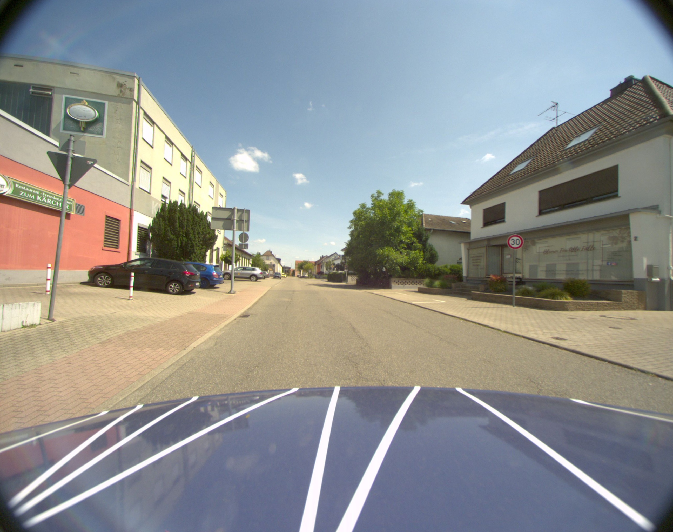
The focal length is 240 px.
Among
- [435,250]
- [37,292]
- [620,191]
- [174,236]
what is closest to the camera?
[37,292]

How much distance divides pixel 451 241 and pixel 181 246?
994 inches

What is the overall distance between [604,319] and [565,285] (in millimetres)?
2345

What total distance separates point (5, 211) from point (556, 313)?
1849cm

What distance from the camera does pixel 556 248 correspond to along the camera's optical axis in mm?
12496

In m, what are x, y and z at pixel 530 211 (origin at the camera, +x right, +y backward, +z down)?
(11.84, -14.52, -3.52)

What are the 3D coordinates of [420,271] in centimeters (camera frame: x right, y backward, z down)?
(781, -2229, 25)

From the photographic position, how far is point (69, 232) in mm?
9547

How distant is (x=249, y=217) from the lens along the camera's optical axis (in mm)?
13403

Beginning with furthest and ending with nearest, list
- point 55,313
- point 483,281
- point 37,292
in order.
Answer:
1. point 483,281
2. point 37,292
3. point 55,313

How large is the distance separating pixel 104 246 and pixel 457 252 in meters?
28.8

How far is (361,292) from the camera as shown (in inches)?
735

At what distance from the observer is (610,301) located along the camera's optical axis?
920 centimetres

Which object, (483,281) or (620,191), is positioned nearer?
(620,191)

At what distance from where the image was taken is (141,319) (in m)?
6.56

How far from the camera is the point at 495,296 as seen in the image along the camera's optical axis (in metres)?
11.1

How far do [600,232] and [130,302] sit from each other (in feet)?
62.9

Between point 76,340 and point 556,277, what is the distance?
18399 mm

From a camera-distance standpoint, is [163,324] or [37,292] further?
[37,292]

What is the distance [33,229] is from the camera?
26.9ft

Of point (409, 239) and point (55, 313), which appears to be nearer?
point (55, 313)

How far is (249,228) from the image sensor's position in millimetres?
13564

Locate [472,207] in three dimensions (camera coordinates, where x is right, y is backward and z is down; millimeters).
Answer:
(10948, -19174, -4957)
